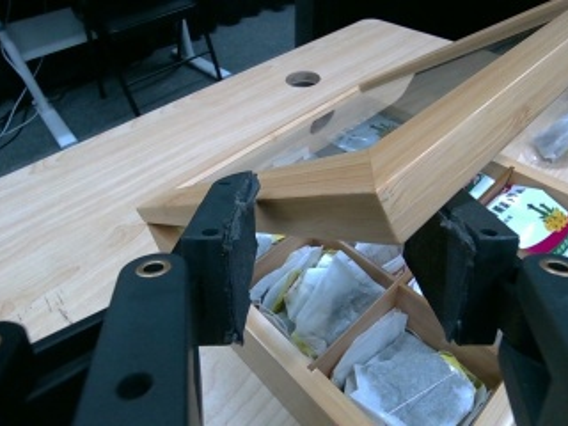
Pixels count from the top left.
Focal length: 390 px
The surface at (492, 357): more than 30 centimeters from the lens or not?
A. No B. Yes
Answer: A
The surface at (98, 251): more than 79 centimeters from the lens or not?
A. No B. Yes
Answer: A
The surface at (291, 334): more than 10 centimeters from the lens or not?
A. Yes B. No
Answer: A
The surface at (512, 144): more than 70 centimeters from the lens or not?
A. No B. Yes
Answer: A
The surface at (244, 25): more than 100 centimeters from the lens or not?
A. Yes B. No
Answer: A
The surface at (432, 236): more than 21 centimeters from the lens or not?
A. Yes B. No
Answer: B
